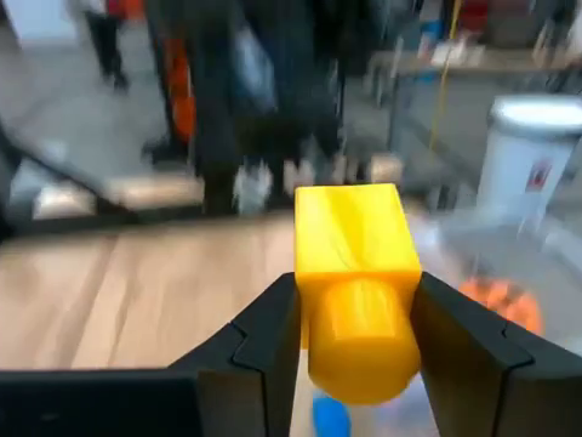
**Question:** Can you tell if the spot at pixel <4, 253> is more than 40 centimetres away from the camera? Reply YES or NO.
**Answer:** YES

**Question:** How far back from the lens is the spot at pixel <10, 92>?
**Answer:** 412 centimetres

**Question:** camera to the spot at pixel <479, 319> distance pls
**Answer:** 7 centimetres

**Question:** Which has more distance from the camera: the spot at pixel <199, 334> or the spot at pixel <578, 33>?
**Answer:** The spot at pixel <578, 33>

